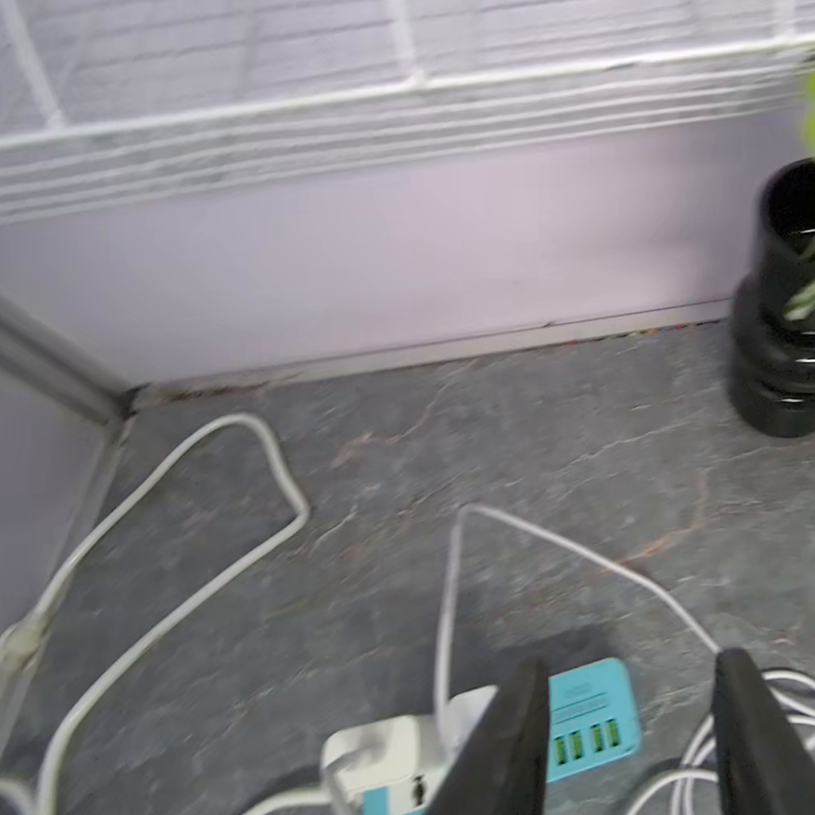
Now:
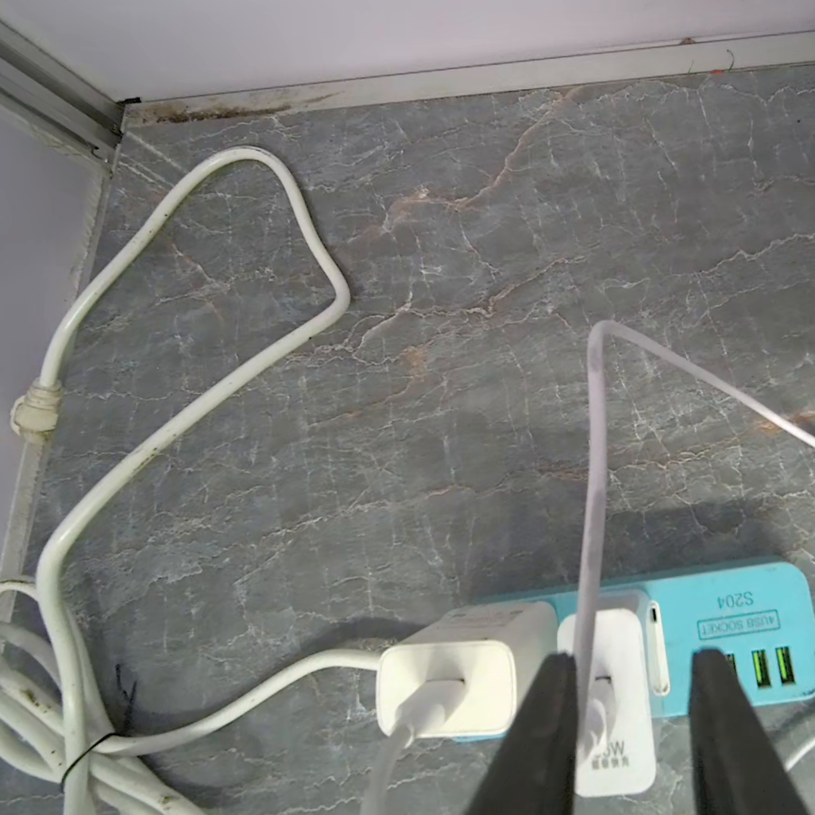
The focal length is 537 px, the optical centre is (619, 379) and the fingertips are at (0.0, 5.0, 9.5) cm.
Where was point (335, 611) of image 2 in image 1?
[279, 765]
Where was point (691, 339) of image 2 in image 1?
[554, 516]
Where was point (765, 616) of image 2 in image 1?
[598, 698]
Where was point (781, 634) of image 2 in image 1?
[609, 709]
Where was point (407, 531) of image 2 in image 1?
[342, 688]
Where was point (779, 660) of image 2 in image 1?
[609, 730]
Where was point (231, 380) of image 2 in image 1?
[208, 587]
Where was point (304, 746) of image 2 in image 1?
out of view
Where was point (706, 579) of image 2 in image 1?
[558, 678]
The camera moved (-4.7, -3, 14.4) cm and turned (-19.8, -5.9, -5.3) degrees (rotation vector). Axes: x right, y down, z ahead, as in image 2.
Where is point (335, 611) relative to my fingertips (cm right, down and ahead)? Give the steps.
Match in image 1: (279, 765)
Lens distortion: small, but non-square pixels can throw off triangulation
Estimated depth ≈ 27.1 cm
Right of the camera ≈ -14.4 cm
Down from the camera ≈ 11.0 cm
Offset = (right, down, depth) - fingertips = (-14.4, 11.0, 27.1) - (0.0, 5.0, 9.5) = (-14.4, 6.0, 17.6) cm
Between the fingers? no
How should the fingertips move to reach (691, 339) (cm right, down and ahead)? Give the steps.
Match in image 1: (554, 516)
Lens distortion: small
Corrected for the turn = (554, 516) rotated by (19.8, 5.9, 5.3) degrees = (608, 323)
Shift in x = 608 - 691 = -83 px
Pixels from centre = 608 - 619 = -11 px
Depth = (focal length * move right - pixels from centre * move ahead) / shift = (537 * (-4.7) - (-11) * 14.4) / (-83) = (-2523.9 - (-158.4)) / (-83) = -2365.5 / (-83) = 28.5 cm
Right of the camera = (x - centre x) * depth / focal length = (691 - 619) * 28.5 / 537 = 3.8 cm
Down from the camera = (y - centre y) * depth / focal length = (339 - 379) * 28.5 / 537 = -2.1 cm
Offset = (right, down, depth) - fingertips = (3.8, -2.1, 28.5) - (0.0, 5.0, 9.5) = (3.8, -7.1, 19.0) cm
Between the fingers? no
